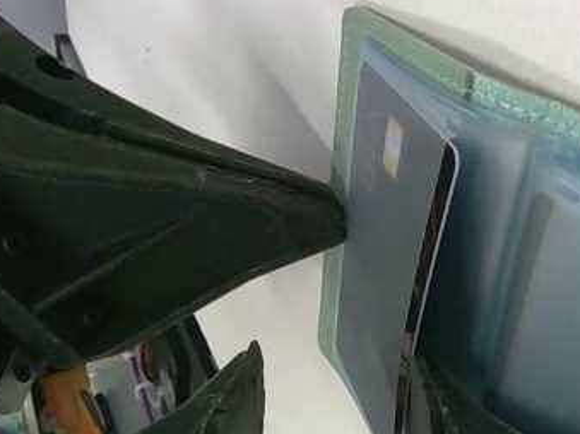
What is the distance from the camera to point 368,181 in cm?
16.1

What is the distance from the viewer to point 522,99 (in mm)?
113

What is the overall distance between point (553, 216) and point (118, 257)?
4.25 inches

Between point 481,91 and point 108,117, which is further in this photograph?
point 108,117

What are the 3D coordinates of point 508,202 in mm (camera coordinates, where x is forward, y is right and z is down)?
(116, 39, -3)

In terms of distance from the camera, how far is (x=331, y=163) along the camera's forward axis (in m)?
0.19

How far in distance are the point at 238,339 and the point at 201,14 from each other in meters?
0.14

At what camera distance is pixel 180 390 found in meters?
0.41

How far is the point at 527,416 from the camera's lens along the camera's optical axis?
0.12 meters

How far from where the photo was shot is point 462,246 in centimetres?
13.1

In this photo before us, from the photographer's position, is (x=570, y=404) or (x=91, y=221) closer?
(x=570, y=404)

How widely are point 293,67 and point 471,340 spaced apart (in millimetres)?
104

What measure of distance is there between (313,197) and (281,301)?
0.255ft

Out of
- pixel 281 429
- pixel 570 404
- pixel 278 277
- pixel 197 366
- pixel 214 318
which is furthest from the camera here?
pixel 197 366

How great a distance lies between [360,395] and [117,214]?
8.0cm

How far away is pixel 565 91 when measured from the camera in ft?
0.35

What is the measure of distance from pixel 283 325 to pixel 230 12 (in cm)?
11.1

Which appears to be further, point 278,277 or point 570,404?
point 278,277

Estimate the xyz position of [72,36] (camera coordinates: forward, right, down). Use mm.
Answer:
(577, -174, -145)

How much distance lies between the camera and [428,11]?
0.14 metres

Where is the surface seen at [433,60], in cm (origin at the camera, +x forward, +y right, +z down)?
(13.4, 2.9, -3.1)

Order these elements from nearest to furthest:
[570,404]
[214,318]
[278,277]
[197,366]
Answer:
[570,404], [278,277], [214,318], [197,366]

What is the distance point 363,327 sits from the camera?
0.567 feet
